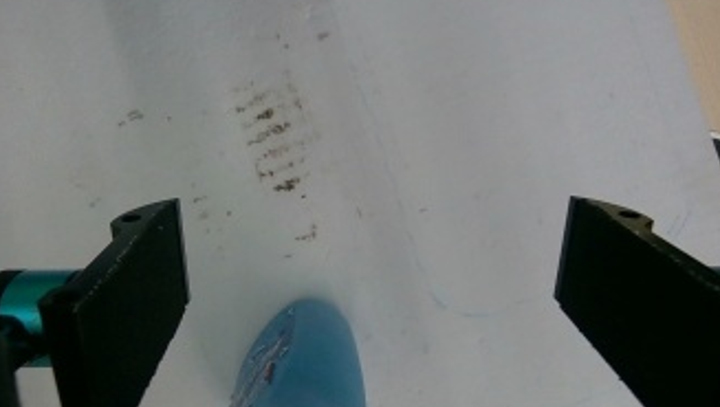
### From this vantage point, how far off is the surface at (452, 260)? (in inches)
Around 12.0 in.

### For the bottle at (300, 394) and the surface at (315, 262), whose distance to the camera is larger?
The surface at (315, 262).

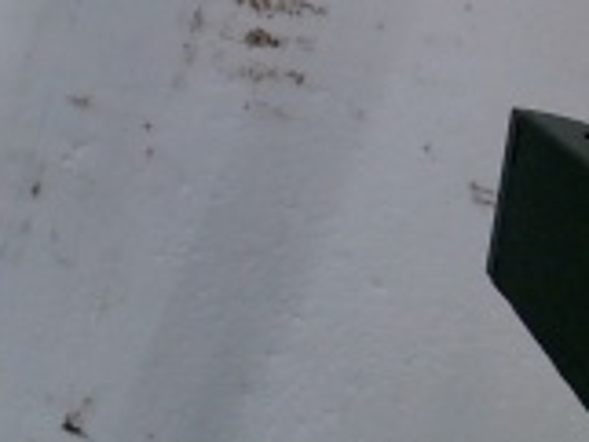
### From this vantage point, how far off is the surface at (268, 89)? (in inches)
Around 9.7 in.

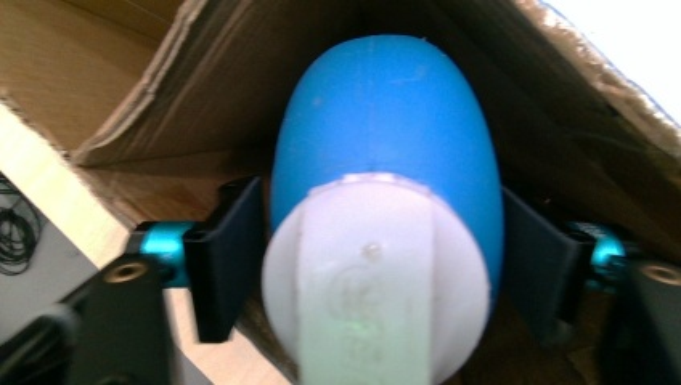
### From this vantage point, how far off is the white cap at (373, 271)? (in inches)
Around 2.2 in.

